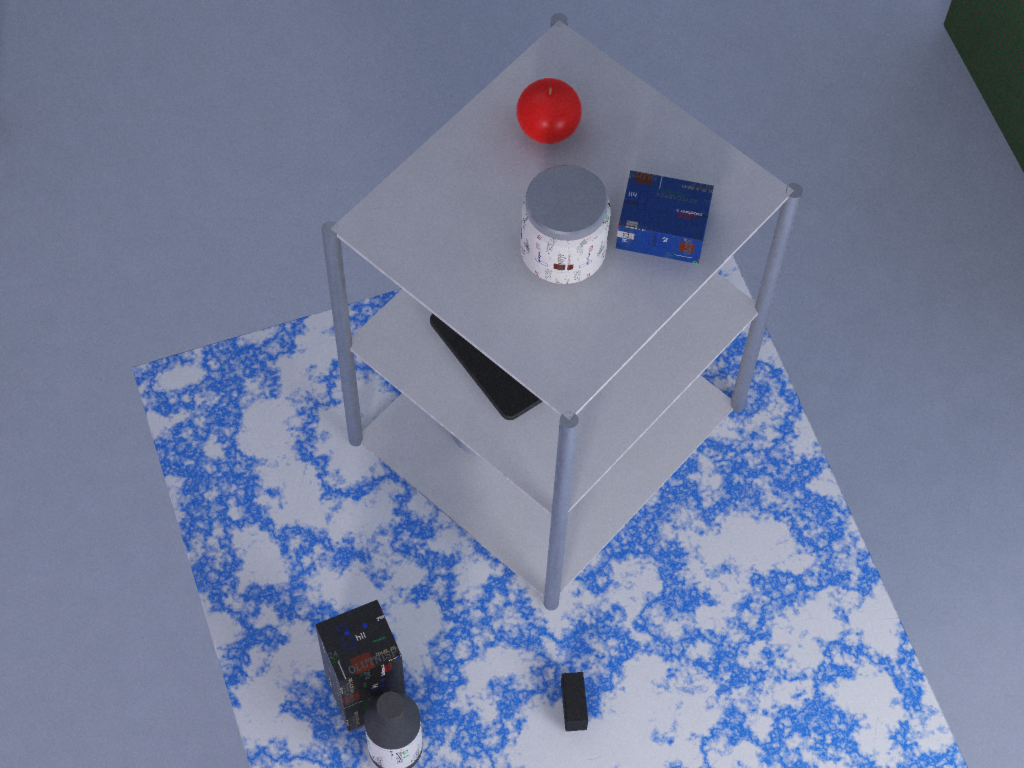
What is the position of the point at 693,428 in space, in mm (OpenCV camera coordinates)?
(224, 55, 2488)

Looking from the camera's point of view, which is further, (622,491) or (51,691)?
(51,691)

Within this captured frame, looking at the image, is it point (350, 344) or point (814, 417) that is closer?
point (350, 344)

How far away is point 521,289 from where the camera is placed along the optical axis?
200.5 cm

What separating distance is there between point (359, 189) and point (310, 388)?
925 mm

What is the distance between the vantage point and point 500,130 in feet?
6.857

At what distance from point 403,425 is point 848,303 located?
107.4 cm

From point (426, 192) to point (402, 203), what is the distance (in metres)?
0.028

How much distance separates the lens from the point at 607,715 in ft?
7.632

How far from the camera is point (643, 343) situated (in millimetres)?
1980

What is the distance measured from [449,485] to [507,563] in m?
0.123

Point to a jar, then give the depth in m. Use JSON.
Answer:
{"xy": [565, 224], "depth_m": 1.927}

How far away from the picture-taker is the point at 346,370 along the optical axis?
2.293 meters

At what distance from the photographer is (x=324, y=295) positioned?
3281mm

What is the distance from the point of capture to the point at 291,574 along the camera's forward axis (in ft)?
7.867

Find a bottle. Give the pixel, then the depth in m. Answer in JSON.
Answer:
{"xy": [393, 730], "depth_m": 2.183}

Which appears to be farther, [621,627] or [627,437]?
[621,627]

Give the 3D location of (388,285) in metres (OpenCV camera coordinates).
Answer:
(-0.202, -0.161, 3.291)

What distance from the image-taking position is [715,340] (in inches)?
89.11
